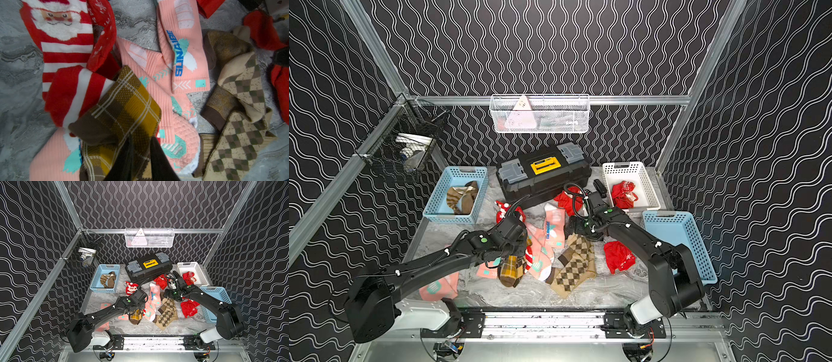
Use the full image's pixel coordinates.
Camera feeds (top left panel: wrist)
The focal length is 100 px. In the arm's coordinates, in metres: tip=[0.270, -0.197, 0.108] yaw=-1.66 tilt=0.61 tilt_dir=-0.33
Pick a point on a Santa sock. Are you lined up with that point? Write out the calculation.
Santa sock: at (59, 31)
Where the gripper would land if it went straight down: (142, 143)
Gap right in the picture: about -0.116 m
Gap up in the picture: about 0.134 m
Picture right, in the arm's axes = (cos(yaw), sin(yaw)) = (cos(-1.66), sin(-1.66)) = (-0.089, -0.996)
Picture up, in the arm's axes = (-sin(yaw), cos(yaw)) = (0.996, -0.089)
Move = gap right * picture right + gap up * picture up = -0.116 * (-0.089, -0.996) + 0.134 * (0.996, -0.089) = (0.144, 0.104) m
Target = tip + move = (0.270, -0.197) + (0.144, 0.104) = (0.414, -0.093) m
Length of the move = sqrt(0.144^2 + 0.104^2) = 0.178 m
Lined up (within 0.02 m)? 0.178 >= 0.02, so no
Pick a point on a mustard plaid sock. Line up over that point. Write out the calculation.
Mustard plaid sock: at (125, 100)
Where the gripper would land if it went straight down: (142, 143)
Gap right in the picture: about -0.016 m
Gap up in the picture: about 0.037 m
Picture right, in the arm's axes = (cos(yaw), sin(yaw)) = (cos(-1.66), sin(-1.66)) = (-0.089, -0.996)
Picture up, in the arm's axes = (-sin(yaw), cos(yaw)) = (0.996, -0.089)
Move = gap right * picture right + gap up * picture up = -0.016 * (-0.089, -0.996) + 0.037 * (0.996, -0.089) = (0.038, 0.013) m
Target = tip + move = (0.270, -0.197) + (0.038, 0.013) = (0.308, -0.184) m
Length of the move = sqrt(0.038^2 + 0.013^2) = 0.040 m
Lined up already (within 0.02 m)? 0.040 >= 0.02, so no
